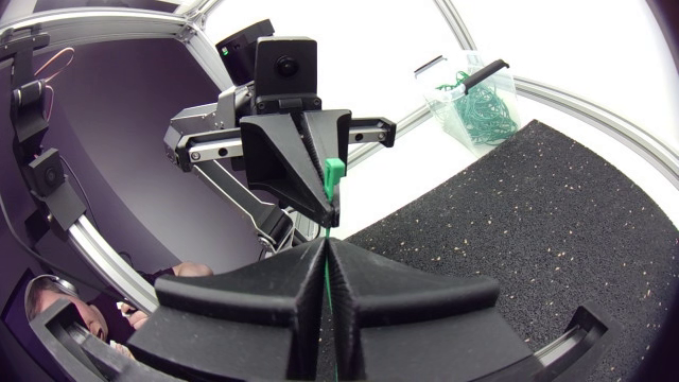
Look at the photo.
Estimate depth: the point at (x=528, y=119).
Answer:
409 millimetres.
Using depth, how far is the point at (x=334, y=22) from the point at (x=171, y=349)?
Answer:
813 millimetres.
Depth to the point at (x=171, y=349), please.
Answer:
25 millimetres.
camera to the point at (x=198, y=32) distance pls
Answer:
606 millimetres.
Which of the point at (x=465, y=122) and the point at (x=136, y=140) is at the greater distance from the camera?
Answer:
The point at (x=136, y=140).
